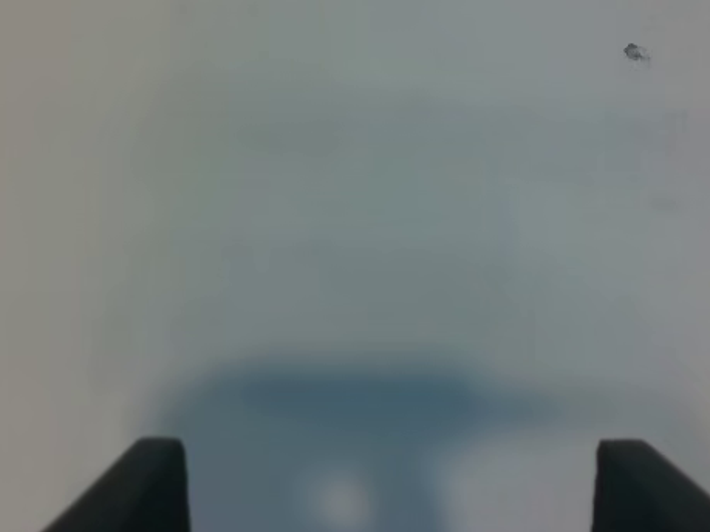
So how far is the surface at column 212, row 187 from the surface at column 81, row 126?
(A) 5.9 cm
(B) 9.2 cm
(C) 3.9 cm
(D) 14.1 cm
A
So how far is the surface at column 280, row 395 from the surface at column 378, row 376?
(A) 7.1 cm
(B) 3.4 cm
B
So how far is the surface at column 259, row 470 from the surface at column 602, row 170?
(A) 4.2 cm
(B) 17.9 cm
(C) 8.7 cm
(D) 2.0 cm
B
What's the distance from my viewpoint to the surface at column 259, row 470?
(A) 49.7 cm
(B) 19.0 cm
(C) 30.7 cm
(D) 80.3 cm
C
